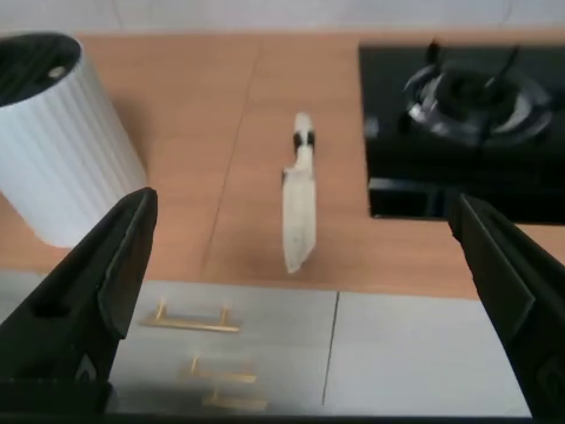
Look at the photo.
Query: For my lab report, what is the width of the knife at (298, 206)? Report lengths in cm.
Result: 4.2
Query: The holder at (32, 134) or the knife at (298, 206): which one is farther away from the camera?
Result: knife
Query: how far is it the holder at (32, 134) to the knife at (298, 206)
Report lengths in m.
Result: 0.289
